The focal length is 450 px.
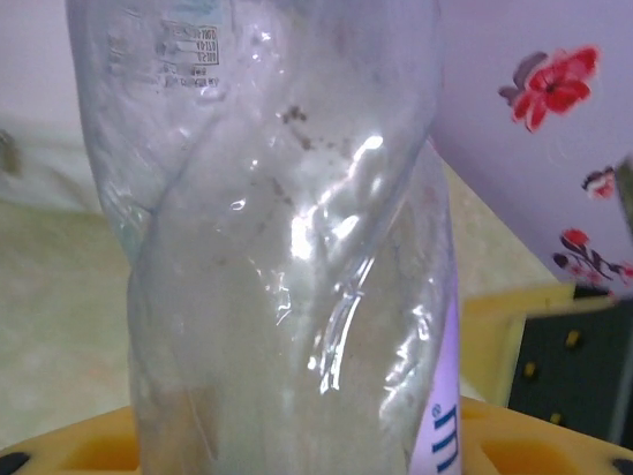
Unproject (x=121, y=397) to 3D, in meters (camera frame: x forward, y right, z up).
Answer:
(0.302, -0.132, -0.108)

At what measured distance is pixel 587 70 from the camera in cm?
53.2

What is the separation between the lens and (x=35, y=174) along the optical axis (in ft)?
0.99

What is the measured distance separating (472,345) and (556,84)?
512mm

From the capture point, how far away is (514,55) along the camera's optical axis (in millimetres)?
572

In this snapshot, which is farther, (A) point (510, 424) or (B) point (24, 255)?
(B) point (24, 255)

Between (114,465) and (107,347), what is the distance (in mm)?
275

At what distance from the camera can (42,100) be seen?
0.28 metres

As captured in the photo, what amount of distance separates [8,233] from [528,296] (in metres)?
0.36

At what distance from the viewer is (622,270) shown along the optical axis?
60.2 centimetres

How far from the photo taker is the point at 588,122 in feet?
1.82

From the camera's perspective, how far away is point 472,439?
0.224ft

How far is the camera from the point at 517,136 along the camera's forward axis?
24.16 inches

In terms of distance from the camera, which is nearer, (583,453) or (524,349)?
(583,453)

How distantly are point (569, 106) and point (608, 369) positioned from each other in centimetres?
51.6

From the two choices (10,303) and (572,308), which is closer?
(572,308)

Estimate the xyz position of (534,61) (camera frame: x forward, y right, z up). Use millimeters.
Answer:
(562, 270, 218)

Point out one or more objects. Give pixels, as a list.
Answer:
- crumpled clear bottle (288,251)
